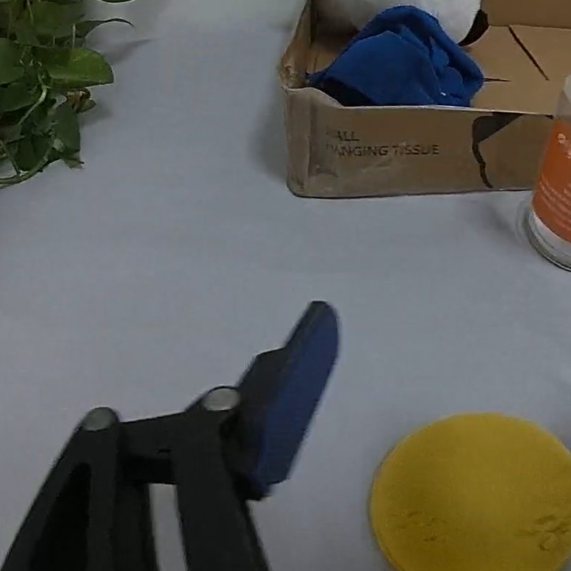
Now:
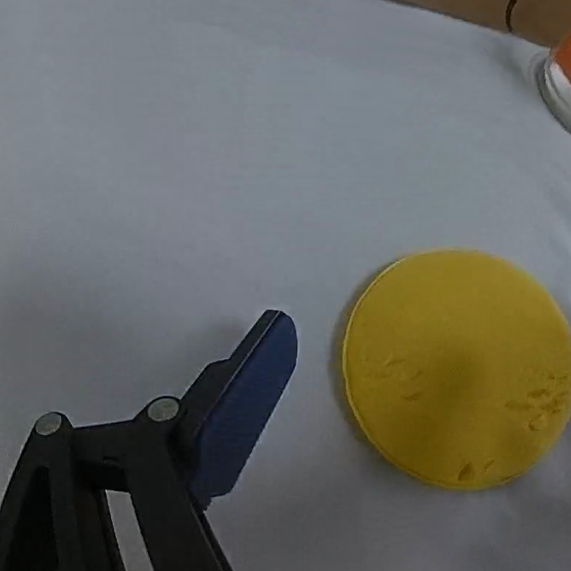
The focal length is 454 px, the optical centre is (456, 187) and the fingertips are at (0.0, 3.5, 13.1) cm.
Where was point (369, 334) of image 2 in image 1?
[390, 496]
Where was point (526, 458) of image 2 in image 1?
out of view
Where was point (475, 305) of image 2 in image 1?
[479, 458]
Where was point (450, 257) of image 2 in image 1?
[452, 423]
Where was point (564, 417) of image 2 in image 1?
out of view
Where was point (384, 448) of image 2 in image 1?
out of view
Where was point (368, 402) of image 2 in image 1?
[396, 547]
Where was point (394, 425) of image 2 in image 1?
[419, 561]
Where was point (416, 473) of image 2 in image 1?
out of view
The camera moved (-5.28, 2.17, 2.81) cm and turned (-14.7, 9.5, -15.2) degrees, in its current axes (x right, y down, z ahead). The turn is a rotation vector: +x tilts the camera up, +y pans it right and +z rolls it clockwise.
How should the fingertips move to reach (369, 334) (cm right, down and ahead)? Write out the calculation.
Match in image 1: (390, 496)
Lens distortion: too large to triangulate
Depth by eye ≈ 14.5 cm
Right of the camera ≈ -2.9 cm
Down from the camera ≈ 4.9 cm
From the fingertips = (right, down, depth) - fingertips = (-2.9, 4.9, 14.5) - (0.0, 3.5, 13.1) = (-2.9, 1.4, 1.4) cm
Would the fingertips close on that exact spot? no
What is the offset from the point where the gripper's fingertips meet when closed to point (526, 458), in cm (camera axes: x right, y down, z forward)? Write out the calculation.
Match in image 1: out of view, so can't triangulate
Depth by eye ≈ 14.1 cm
Right of the camera ≈ 2.5 cm
Down from the camera ≈ 9.7 cm
From the fingertips = (right, down, depth) - fingertips = (2.5, 9.7, 14.1) - (0.0, 3.5, 13.1) = (2.5, 6.2, 1.0) cm
Would the fingertips close on that exact spot? no
